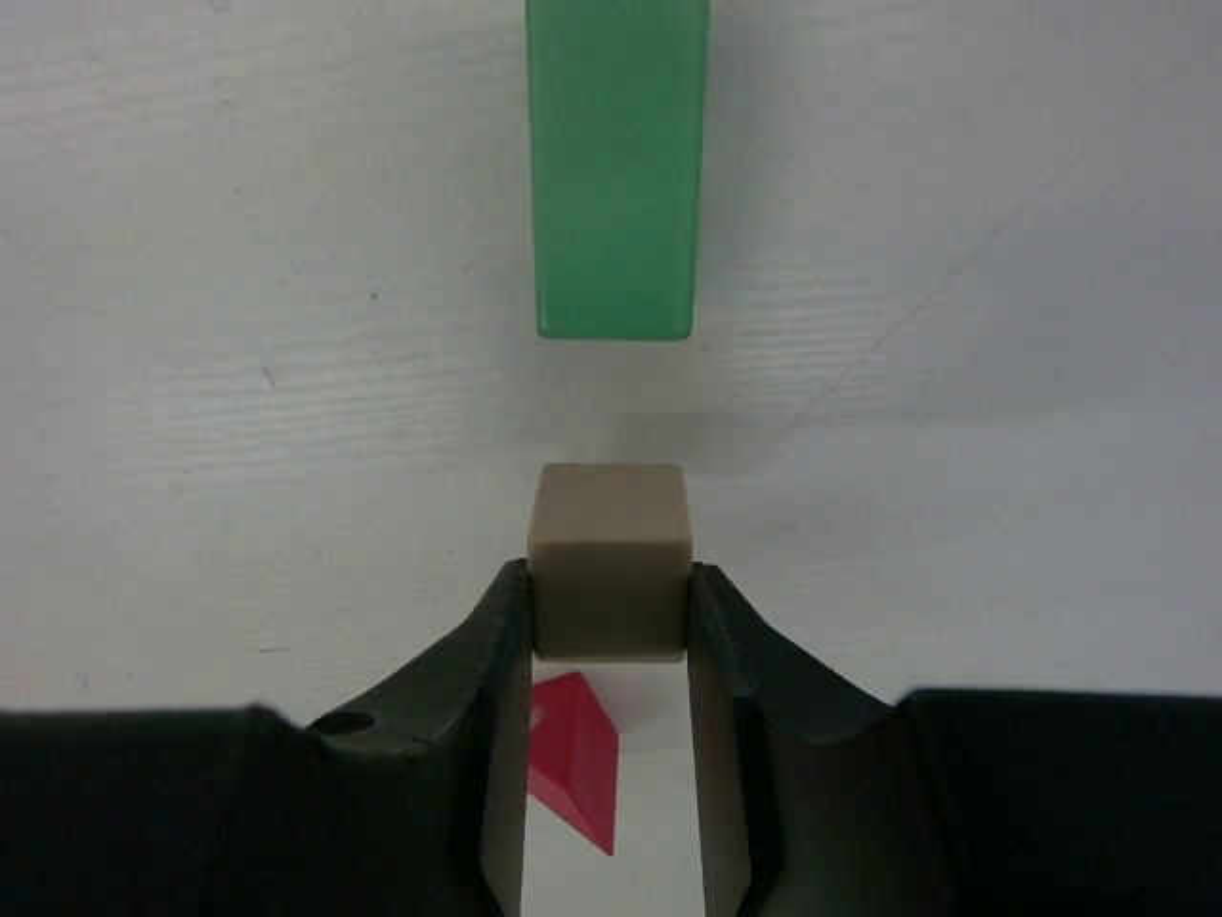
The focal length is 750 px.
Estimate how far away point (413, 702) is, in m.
0.079
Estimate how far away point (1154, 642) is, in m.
0.211
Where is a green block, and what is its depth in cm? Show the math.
Position in the image: (617, 65)
Edge pixels: (533, 170), (699, 170)
Span in the image = 699 - 533 = 166 px
Physical span: about 2.9 cm
Distance = focal length * physical span / span in the image = 750 * 2.9 / 166 = 13.1 cm
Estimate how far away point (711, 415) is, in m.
0.182
